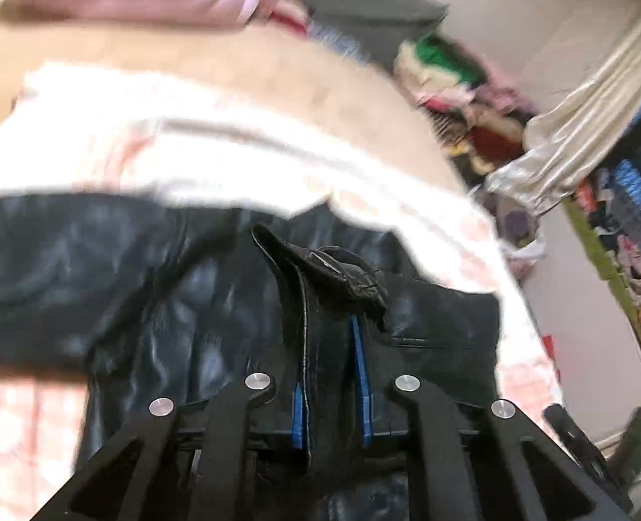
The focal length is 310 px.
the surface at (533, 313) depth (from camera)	1595 millimeters
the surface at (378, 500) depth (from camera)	206 millimeters
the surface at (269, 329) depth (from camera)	276 millimeters
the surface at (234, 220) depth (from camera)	306 millimeters
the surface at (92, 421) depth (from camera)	142 millimeters
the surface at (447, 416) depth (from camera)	62 millimeters
